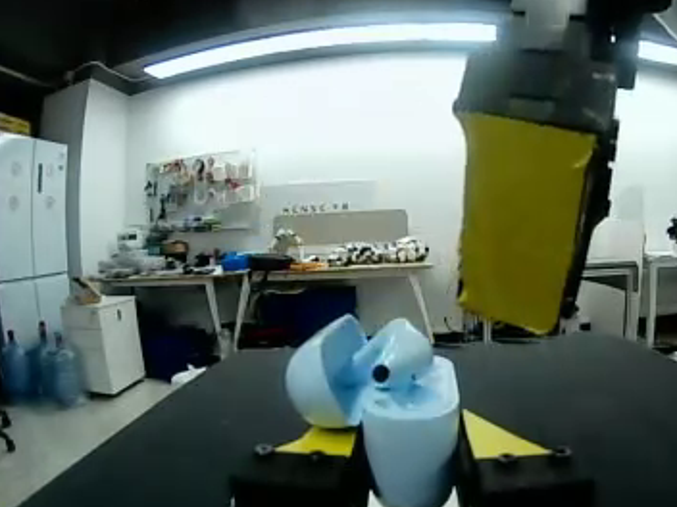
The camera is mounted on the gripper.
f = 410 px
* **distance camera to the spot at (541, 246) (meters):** 0.070
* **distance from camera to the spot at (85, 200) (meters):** 3.033
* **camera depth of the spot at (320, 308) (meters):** 2.798
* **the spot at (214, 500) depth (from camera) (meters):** 0.260
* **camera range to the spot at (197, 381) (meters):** 0.546
